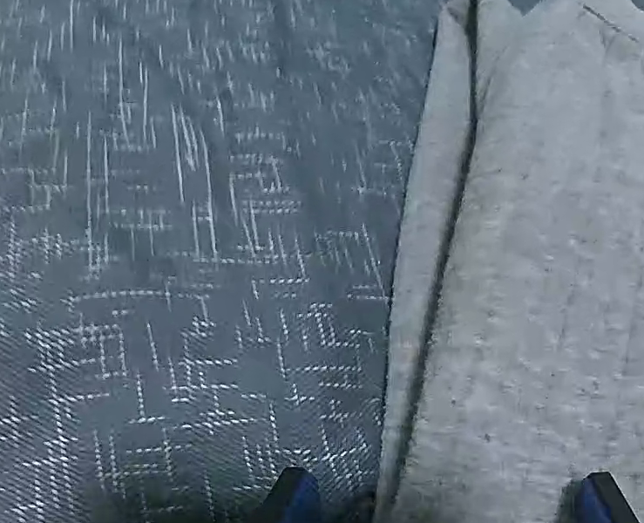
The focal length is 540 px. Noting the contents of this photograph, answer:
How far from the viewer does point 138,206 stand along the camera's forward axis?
0.489 feet

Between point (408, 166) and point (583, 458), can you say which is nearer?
point (583, 458)

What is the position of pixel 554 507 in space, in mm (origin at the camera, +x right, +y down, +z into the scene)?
(52, 57, 105)

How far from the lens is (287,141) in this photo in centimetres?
17.9

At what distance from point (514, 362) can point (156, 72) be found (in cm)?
15.1

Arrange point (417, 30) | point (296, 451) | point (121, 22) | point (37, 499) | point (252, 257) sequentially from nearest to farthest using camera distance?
point (37, 499) → point (296, 451) → point (252, 257) → point (121, 22) → point (417, 30)

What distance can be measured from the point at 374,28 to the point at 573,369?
7.19 inches

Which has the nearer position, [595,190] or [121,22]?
[595,190]

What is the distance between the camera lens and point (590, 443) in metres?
0.112

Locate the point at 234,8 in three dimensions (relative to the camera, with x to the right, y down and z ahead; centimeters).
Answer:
(-4.2, -10.8, 21.0)

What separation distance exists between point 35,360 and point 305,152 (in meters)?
0.106

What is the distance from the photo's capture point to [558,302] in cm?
12.8

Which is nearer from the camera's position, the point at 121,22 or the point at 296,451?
the point at 296,451

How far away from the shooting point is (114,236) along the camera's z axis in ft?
0.466

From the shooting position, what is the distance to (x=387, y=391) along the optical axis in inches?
5.63

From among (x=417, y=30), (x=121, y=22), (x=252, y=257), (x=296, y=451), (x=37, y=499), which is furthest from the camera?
(x=417, y=30)

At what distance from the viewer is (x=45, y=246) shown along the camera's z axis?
0.438 feet

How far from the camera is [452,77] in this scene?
21.8 centimetres

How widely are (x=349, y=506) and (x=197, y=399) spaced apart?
1.82 inches

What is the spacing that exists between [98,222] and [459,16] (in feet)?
0.668

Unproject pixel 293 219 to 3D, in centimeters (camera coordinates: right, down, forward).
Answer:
(-0.9, -1.3, 16.4)

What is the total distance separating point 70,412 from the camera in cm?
11.7

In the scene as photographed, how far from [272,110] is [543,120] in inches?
3.61
